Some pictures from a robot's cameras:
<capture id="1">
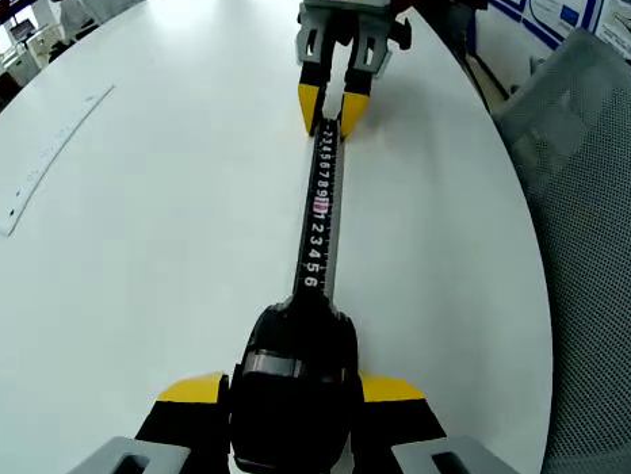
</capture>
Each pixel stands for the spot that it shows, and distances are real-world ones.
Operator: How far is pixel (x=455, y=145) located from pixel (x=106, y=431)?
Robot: ~40.1 cm
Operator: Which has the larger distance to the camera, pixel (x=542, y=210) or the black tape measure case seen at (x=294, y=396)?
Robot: pixel (x=542, y=210)
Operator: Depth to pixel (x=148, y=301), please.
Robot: ~18.1 cm
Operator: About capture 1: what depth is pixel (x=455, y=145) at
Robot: ~26.7 cm
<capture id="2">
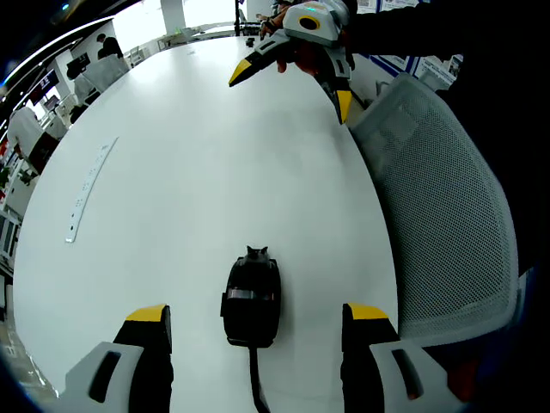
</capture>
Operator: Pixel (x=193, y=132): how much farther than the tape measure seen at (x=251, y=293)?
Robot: ~19.4 cm
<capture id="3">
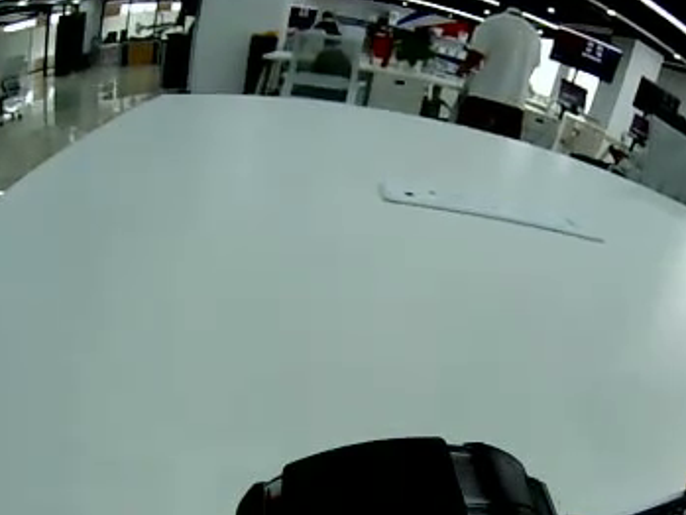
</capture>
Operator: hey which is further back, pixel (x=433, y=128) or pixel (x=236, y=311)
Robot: pixel (x=433, y=128)
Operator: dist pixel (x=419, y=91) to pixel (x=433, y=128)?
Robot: ~272.0 cm
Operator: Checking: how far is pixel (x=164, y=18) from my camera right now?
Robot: ~505.6 cm
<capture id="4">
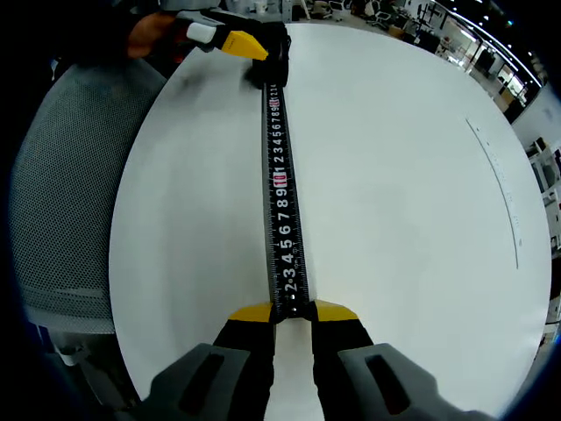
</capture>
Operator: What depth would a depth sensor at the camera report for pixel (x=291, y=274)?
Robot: ~11.7 cm
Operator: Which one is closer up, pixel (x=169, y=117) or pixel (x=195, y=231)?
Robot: pixel (x=195, y=231)
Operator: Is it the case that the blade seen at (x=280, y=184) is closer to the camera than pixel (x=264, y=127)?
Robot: yes
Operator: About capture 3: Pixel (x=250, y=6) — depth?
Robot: ~437.4 cm
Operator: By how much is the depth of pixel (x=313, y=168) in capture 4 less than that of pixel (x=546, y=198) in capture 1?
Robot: 7.5 cm
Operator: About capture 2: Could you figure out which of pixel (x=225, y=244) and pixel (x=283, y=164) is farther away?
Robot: pixel (x=283, y=164)
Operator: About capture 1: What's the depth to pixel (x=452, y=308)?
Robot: ~18.4 cm
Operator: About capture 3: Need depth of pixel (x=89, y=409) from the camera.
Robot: ~16.5 cm
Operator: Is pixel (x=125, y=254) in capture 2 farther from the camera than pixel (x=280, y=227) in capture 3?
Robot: no
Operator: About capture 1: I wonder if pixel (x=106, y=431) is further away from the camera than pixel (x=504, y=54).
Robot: no
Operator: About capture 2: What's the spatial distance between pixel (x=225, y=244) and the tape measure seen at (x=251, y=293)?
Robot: ~11.1 cm
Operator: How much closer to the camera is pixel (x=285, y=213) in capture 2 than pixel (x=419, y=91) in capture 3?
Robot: 302.4 cm
